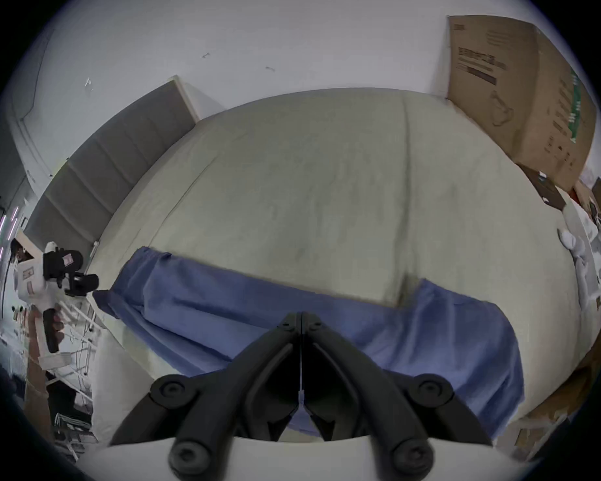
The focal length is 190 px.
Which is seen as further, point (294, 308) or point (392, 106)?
point (392, 106)

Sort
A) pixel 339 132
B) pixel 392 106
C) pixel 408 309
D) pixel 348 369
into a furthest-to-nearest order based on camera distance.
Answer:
pixel 392 106 → pixel 339 132 → pixel 408 309 → pixel 348 369

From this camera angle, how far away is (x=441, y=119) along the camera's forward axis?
1.318 feet

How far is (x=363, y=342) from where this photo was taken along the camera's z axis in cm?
15.9

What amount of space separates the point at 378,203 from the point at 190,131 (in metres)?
1.07

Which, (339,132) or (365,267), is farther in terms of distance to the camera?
(339,132)

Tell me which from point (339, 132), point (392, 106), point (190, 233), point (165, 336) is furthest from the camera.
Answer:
point (392, 106)

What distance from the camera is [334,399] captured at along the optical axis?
58mm

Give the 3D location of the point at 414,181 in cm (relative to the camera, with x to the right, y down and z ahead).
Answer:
(19.9, -10.3, 27.2)

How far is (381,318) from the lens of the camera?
171 millimetres

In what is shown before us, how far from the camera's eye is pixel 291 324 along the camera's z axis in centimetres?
8.8

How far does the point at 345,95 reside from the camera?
1.951ft

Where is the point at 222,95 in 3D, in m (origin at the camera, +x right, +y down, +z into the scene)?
(-0.454, -0.848, 0.804)

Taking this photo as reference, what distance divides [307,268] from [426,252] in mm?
156

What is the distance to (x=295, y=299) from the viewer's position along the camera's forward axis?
0.21m

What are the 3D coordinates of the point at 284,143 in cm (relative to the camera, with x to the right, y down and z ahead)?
(-4.0, -24.2, 41.9)

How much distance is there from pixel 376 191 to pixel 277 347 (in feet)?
0.90

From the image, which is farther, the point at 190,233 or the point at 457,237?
the point at 190,233

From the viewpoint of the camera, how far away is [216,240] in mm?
288

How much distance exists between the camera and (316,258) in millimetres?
234

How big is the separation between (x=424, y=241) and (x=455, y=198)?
0.12 metres

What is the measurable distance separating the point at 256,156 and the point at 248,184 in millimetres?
110

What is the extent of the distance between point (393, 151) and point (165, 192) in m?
0.60
